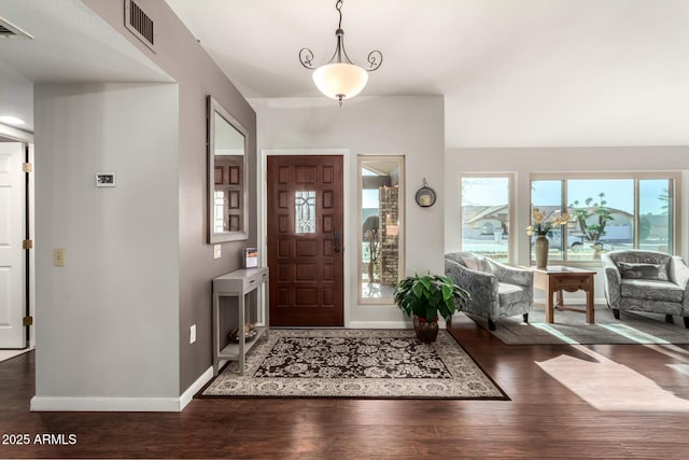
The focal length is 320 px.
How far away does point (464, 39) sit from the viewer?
2621 millimetres

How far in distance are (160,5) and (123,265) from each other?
1664mm

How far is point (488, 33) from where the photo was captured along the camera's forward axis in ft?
8.32

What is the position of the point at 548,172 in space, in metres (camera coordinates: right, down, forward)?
(3.36, -0.94, 5.29)

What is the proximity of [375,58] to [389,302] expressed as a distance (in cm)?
263

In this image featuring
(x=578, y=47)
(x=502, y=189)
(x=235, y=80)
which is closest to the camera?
(x=578, y=47)

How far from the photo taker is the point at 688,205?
518 centimetres

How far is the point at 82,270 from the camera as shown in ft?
7.03

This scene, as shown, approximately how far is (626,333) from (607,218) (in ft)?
7.84

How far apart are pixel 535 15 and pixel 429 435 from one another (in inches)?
115

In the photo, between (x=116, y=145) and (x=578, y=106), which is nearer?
(x=116, y=145)

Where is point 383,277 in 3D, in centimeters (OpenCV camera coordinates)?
(48, 58, 396)

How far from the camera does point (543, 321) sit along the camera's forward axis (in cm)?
421

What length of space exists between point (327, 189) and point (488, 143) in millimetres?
2959

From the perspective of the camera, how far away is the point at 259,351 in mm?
3154

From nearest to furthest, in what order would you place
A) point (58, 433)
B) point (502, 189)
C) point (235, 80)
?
point (58, 433) < point (235, 80) < point (502, 189)

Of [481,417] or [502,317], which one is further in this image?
[502,317]

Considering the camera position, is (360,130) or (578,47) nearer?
(578,47)

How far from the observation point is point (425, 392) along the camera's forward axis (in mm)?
2363

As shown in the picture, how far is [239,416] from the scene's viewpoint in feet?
6.88

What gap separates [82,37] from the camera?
1.64 meters

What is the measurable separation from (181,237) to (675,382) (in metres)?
3.89

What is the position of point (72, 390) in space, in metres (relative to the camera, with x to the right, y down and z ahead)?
(-1.82, 1.08, 2.15)
